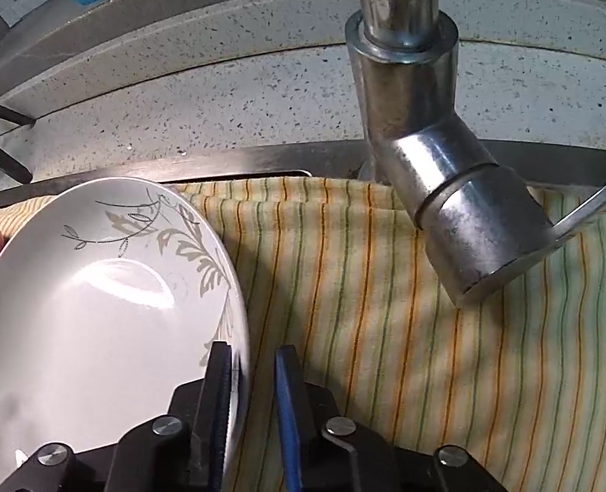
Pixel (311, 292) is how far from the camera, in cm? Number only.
14

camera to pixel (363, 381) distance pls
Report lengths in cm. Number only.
12

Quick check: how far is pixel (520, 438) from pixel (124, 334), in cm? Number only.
17

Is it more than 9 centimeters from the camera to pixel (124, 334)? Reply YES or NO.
YES

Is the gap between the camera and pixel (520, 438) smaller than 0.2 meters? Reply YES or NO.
YES

